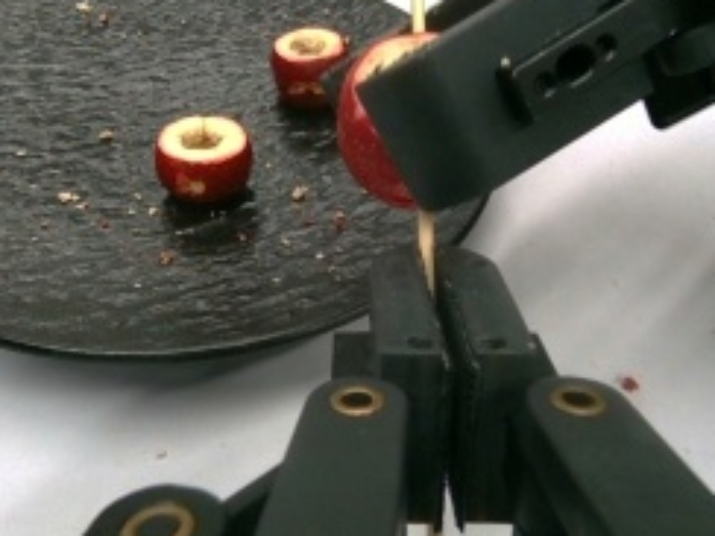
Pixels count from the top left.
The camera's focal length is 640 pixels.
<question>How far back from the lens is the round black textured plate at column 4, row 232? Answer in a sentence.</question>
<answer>Seen from the camera, the round black textured plate at column 4, row 232 lies at a depth of 18.0 cm.</answer>
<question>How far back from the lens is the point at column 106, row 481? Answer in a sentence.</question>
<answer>Seen from the camera, the point at column 106, row 481 lies at a depth of 15.0 cm.</answer>
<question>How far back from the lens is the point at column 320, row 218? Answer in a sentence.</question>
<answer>Seen from the camera, the point at column 320, row 218 lies at a depth of 19.8 cm.</answer>
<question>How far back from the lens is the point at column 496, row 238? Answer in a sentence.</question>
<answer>Seen from the camera, the point at column 496, row 238 lies at a depth of 21.5 cm.</answer>
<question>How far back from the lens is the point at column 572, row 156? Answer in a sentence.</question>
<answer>Seen from the camera, the point at column 572, row 156 lies at a depth of 24.9 cm.</answer>
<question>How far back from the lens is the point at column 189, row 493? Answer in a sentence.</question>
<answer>Seen from the camera, the point at column 189, row 493 lies at a depth of 6.1 cm.</answer>
